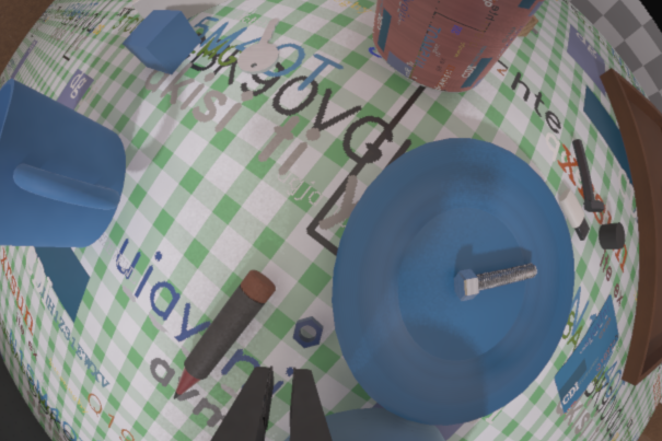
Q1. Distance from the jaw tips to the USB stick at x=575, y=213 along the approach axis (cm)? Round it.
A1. 3 centimetres

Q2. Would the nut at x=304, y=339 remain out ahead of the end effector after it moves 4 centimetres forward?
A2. no

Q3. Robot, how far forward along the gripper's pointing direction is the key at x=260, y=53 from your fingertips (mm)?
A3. 87 millimetres

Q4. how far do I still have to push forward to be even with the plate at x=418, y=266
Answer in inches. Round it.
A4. 1 inch

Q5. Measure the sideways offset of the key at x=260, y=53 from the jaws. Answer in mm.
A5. 20 millimetres to the left

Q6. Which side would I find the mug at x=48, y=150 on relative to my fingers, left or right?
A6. left

